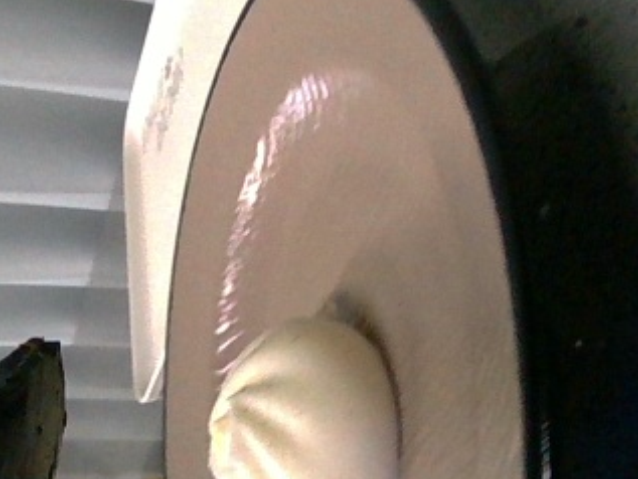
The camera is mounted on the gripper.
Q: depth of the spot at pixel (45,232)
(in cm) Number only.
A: 87.3
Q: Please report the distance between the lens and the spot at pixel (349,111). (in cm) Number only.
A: 21.3
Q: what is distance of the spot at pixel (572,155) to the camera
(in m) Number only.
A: 0.177
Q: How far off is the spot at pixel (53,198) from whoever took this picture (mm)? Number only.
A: 792
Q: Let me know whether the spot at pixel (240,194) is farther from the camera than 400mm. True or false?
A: false
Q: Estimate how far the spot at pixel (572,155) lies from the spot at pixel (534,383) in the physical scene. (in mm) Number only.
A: 82
